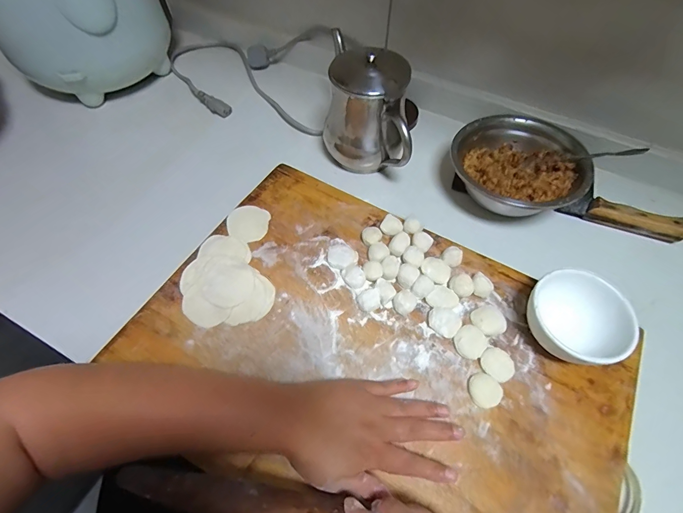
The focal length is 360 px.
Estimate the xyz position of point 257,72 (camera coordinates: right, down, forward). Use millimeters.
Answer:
(-164, -356, 703)

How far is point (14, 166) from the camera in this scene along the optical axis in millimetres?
547

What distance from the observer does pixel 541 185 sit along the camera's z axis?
1.531 feet

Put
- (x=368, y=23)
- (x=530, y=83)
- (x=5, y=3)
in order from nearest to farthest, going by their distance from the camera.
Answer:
(x=5, y=3) < (x=530, y=83) < (x=368, y=23)

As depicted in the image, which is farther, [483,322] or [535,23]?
[535,23]

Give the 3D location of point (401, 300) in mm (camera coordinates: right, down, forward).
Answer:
(67, 49, 401)

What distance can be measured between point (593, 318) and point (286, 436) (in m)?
0.33

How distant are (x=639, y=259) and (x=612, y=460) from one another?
0.904 ft

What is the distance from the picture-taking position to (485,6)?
55.4cm

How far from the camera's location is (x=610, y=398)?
1.208 ft

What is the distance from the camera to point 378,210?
1.609 feet

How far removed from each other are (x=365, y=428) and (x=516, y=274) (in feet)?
0.86

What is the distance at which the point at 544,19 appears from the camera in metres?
0.56

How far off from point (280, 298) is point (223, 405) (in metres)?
0.15

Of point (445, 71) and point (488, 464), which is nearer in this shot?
point (488, 464)

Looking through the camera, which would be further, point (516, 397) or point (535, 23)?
point (535, 23)

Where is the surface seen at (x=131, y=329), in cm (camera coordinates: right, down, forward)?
(-23.1, 8.0, 39.9)

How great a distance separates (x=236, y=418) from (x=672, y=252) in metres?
0.58

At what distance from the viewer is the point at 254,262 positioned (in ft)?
1.45

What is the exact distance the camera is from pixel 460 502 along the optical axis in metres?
0.32

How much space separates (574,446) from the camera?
0.35 meters

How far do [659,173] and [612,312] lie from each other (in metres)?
0.33

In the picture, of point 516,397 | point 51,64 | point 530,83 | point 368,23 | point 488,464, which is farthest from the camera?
point 368,23
